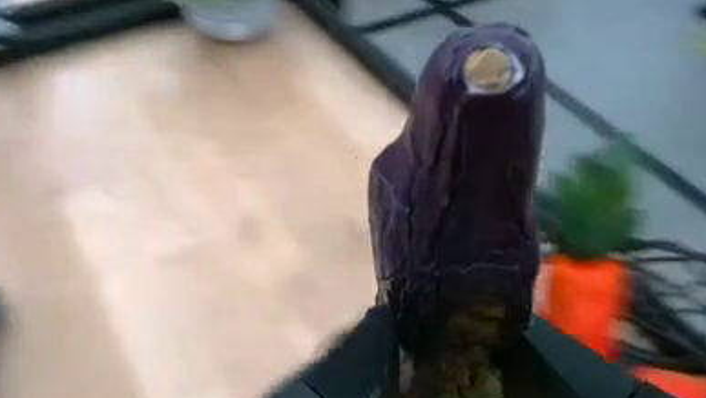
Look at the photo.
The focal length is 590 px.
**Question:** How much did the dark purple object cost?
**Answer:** can't tell from the photo

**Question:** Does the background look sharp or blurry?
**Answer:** blurry

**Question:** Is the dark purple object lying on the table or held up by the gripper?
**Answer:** held by the gripper

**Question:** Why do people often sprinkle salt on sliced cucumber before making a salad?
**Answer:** Salt draws out extra water so the salad doesn't get soggy.

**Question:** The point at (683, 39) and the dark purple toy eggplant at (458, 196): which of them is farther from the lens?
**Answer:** The point at (683, 39).

